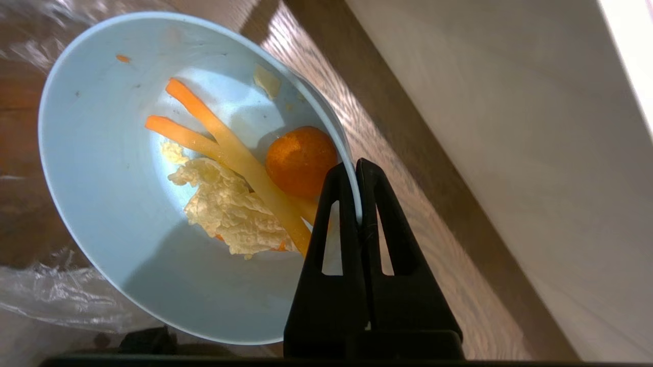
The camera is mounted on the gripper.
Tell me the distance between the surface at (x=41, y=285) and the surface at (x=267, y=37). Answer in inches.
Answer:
16.4 in
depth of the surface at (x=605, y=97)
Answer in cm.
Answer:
17.0 cm
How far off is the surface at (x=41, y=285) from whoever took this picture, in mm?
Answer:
244 mm
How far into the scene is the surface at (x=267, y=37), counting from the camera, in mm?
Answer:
504 mm
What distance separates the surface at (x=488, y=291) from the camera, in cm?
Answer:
70.9 cm
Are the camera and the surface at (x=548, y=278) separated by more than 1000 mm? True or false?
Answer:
false
